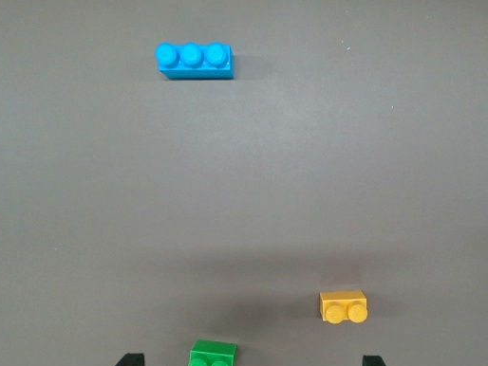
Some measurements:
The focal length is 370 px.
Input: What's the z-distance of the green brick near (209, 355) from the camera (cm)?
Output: 52.7
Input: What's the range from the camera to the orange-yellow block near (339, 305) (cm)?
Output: 51.1
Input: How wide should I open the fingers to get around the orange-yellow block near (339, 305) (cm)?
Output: 4.3
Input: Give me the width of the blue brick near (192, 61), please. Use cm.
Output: 4.5
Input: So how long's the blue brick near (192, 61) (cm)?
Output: 9.7
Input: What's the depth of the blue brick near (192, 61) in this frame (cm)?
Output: 46.6
